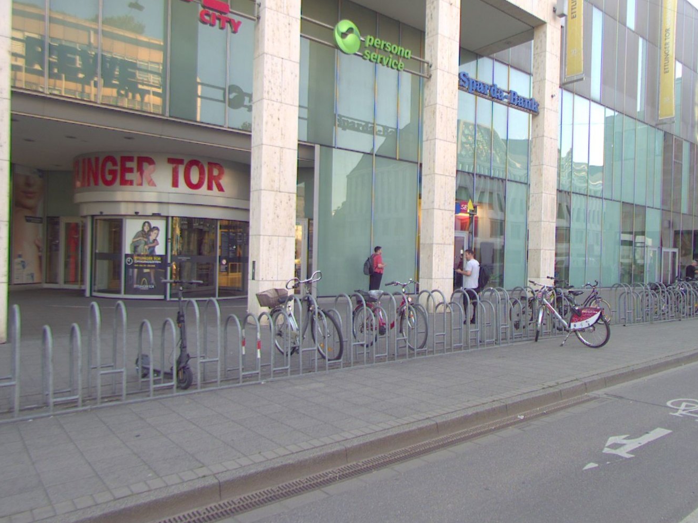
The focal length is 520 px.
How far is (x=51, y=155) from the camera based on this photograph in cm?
1684

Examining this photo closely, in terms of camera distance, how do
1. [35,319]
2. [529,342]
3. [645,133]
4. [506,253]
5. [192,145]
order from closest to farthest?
[529,342]
[35,319]
[192,145]
[506,253]
[645,133]

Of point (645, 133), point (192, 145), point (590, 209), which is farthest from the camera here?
point (645, 133)

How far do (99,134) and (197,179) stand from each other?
2.82 meters

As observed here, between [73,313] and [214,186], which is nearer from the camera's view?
[73,313]

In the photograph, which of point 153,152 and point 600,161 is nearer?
point 153,152

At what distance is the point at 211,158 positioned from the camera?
623 inches

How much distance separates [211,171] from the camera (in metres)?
15.8

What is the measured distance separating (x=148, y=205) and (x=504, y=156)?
13406 millimetres

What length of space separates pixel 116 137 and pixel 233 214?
13.2 feet

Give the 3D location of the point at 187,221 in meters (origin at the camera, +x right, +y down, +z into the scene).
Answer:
(-5.64, -1.37, 18.83)

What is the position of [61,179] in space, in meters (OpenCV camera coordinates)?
(-10.43, -2.86, 19.75)

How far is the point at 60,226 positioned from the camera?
64.5 feet

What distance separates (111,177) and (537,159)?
13.2 meters

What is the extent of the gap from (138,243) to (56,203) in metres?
6.21

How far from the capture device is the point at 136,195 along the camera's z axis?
1532 cm

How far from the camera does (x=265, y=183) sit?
11.0 metres

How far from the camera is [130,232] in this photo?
15.8 m

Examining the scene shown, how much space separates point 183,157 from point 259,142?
5.26 m

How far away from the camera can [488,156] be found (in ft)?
66.3

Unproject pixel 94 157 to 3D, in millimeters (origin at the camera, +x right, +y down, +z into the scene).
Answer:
(-7275, -2893, 15584)

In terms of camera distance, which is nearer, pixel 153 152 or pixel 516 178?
pixel 153 152

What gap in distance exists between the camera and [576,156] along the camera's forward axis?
79.0 feet
